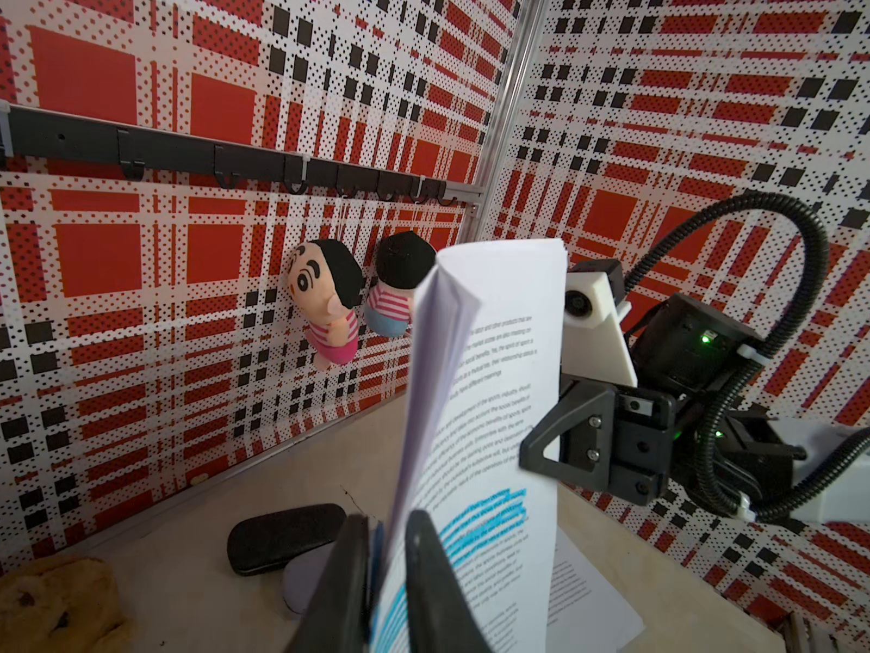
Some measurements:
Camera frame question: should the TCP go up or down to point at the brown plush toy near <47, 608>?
down
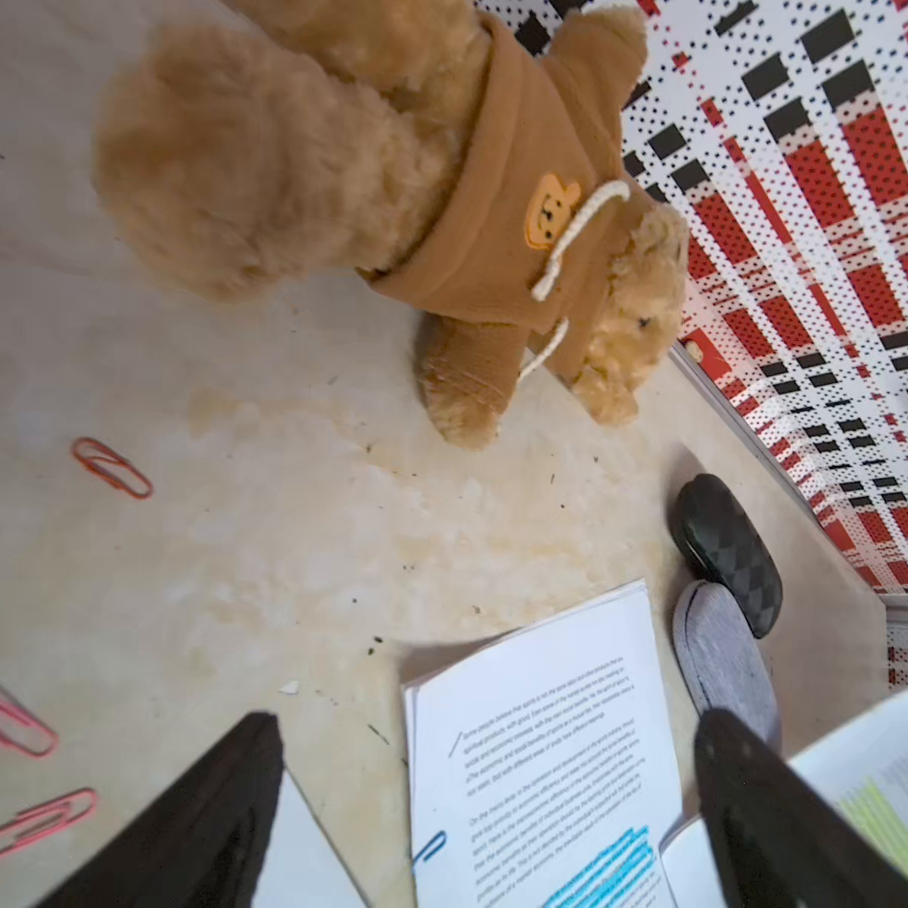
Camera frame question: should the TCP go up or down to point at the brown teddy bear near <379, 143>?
up
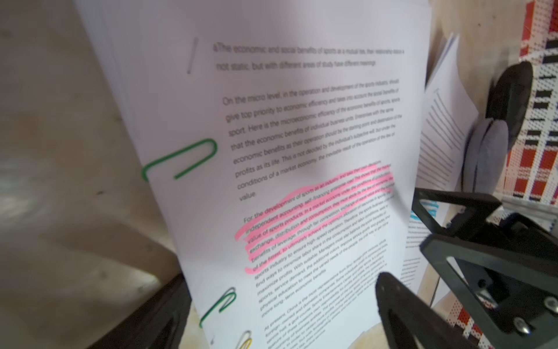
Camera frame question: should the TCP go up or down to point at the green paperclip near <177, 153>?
up
